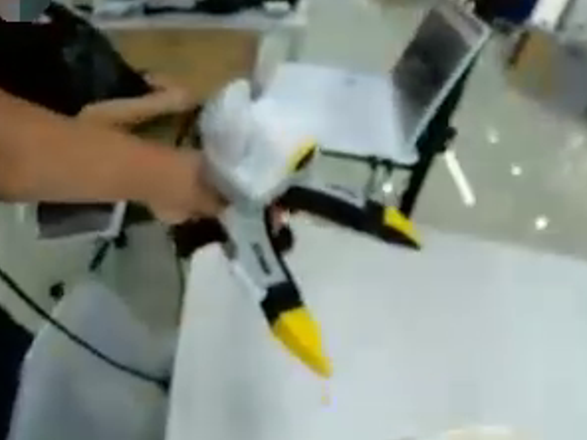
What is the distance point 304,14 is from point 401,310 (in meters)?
1.764

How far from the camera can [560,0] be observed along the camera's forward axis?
164.68 inches

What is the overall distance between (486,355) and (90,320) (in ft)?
1.748

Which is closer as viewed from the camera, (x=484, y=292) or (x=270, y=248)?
(x=270, y=248)

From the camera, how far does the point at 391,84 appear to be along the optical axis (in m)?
0.835

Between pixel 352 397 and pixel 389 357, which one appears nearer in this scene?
pixel 352 397

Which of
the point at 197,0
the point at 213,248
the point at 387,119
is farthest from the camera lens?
the point at 197,0

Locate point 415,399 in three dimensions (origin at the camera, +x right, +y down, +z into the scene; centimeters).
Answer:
(15.6, 22.7, 48.6)

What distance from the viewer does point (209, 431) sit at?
425mm

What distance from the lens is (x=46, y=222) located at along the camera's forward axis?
1040 mm

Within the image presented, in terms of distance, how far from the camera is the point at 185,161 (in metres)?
0.323

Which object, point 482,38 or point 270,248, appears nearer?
point 270,248

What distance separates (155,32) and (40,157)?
5.643 ft

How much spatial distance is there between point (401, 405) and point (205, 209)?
1.162 ft

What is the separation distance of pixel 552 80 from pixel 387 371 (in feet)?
17.480

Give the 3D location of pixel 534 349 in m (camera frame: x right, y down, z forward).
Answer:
(0.387, 0.194, 0.573)

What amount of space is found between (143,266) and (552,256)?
1.296 m

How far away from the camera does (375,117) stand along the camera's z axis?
722 mm

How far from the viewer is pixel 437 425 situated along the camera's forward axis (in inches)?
18.12

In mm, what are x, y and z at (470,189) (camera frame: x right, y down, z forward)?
(1146, -242, 2601)

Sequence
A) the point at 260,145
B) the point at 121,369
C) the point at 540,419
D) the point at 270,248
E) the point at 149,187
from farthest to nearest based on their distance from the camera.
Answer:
the point at 540,419 > the point at 121,369 > the point at 149,187 > the point at 270,248 > the point at 260,145

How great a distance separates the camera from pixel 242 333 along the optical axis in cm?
53.2

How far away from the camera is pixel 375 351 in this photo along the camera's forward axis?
53.5 cm
